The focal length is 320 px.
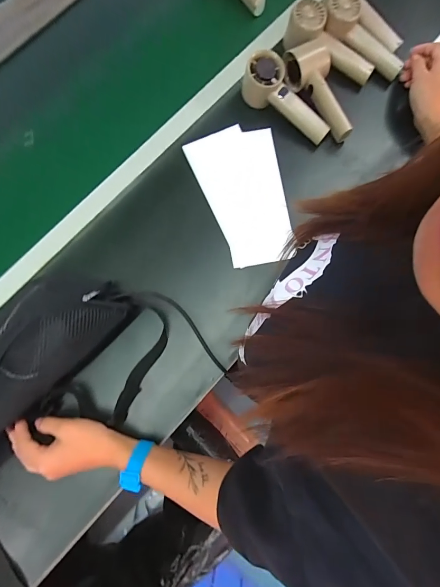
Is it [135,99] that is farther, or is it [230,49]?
[135,99]

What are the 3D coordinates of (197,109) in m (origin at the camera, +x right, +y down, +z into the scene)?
(-0.034, -0.302, 0.539)

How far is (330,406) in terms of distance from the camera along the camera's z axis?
0.20 metres

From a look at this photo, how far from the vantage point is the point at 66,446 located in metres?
0.39

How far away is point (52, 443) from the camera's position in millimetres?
393

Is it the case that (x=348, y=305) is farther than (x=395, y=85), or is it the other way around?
(x=395, y=85)

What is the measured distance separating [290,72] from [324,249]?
367mm

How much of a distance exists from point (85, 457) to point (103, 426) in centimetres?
3.9

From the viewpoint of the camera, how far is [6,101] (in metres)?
0.69

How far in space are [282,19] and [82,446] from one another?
2.319 feet

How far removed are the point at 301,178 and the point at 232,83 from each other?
201mm

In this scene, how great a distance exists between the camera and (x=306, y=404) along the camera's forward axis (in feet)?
0.70

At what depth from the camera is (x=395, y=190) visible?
249mm

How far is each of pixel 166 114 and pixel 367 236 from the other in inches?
31.57

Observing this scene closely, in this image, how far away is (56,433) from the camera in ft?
1.31

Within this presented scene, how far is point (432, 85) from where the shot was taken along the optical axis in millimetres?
478

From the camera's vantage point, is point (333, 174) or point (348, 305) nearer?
point (348, 305)

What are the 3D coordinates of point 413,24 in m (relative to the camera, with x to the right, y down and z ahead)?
(0.372, -0.513, 0.592)

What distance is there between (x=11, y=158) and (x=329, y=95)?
27.87 inches

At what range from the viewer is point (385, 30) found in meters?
0.54

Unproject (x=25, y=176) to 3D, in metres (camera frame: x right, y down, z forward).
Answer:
(-0.464, -0.278, 0.816)

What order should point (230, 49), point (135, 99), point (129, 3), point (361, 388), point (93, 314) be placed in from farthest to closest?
point (135, 99) > point (230, 49) > point (129, 3) > point (93, 314) > point (361, 388)

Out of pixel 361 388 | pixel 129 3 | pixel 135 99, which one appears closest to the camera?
pixel 361 388
